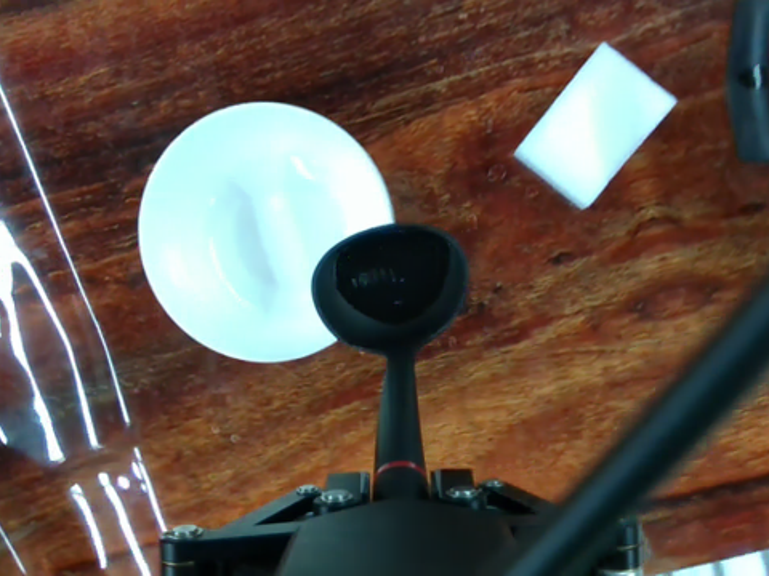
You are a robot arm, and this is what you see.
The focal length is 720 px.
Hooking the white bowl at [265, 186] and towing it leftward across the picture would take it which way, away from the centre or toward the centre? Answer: away from the centre
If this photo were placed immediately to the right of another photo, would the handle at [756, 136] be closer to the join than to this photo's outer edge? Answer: no
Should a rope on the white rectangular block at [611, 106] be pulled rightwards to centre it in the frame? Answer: no
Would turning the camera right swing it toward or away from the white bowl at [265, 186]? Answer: away from
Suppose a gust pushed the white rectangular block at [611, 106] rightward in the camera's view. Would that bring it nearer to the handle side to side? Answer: yes
